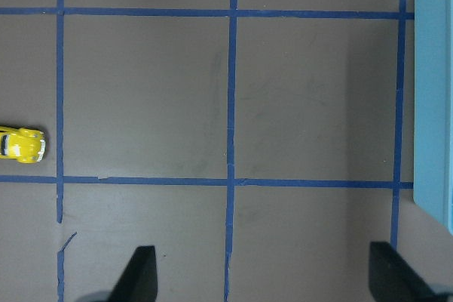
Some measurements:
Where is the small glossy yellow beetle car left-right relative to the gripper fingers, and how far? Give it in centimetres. 30.7 to the left
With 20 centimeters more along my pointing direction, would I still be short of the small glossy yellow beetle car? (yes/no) yes
